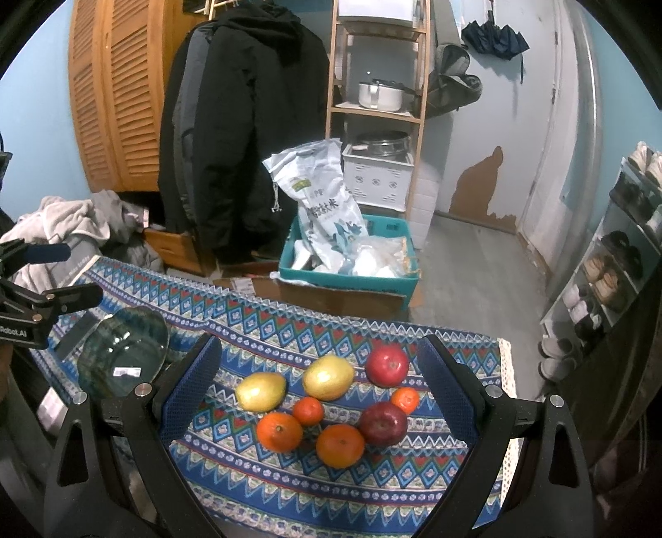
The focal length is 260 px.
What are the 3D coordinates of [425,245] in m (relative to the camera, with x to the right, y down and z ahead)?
(0.575, -0.121, 1.318)

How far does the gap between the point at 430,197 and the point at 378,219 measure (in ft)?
1.487

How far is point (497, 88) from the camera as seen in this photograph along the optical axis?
937 millimetres

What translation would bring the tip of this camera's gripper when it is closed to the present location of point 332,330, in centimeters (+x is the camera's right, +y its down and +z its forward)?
(2.2, 7.5, 32.1)

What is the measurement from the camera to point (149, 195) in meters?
1.012

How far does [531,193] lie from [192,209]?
6.385 feet

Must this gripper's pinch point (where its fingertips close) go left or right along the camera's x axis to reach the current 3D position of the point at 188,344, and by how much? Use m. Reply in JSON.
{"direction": "left", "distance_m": 0.248}

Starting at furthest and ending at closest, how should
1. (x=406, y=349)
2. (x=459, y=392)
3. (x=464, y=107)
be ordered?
1. (x=464, y=107)
2. (x=406, y=349)
3. (x=459, y=392)

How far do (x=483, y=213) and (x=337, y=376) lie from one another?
5.452ft

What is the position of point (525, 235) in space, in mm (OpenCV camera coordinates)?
(1453, -230, 1370)

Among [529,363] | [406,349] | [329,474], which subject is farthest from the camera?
[529,363]

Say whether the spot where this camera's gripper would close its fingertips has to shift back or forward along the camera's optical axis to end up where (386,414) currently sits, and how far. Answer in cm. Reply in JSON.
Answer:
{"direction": "forward", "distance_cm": 17.3}

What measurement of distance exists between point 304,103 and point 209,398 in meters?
0.802

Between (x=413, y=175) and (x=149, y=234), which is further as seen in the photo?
(x=149, y=234)

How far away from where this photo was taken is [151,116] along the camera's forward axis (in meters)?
0.615

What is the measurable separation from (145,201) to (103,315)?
0.769 m

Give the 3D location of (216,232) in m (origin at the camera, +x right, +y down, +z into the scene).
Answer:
(-0.309, -0.104, 0.711)

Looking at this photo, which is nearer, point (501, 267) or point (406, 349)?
point (406, 349)

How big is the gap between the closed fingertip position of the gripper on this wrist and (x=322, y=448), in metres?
0.254

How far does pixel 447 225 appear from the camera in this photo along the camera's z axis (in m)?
1.495

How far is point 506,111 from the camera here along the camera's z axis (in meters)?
1.003

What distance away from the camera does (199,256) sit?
1000 mm

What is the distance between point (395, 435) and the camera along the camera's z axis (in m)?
0.280

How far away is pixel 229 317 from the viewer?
46.0 cm

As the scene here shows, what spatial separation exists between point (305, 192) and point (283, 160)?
0.098 m

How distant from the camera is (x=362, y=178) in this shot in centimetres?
75.8

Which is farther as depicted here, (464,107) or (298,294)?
(464,107)
